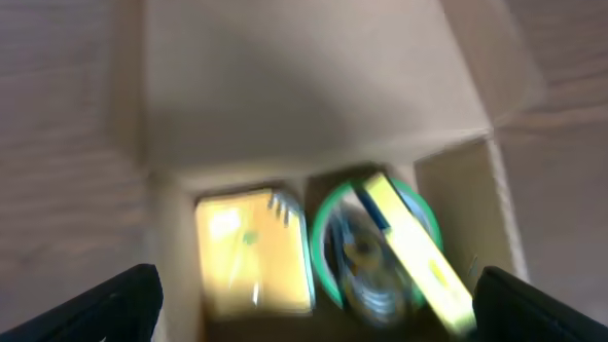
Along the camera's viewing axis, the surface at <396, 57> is 20.2 centimeters out.
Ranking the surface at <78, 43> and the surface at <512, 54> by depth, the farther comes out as the surface at <512, 54>.
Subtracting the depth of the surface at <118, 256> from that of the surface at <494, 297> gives -16.3 centimeters.
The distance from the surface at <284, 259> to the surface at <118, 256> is 12.0 centimeters.
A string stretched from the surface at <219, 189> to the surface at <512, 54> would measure 30.8 centimeters.
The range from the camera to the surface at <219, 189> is 24.6 centimeters.
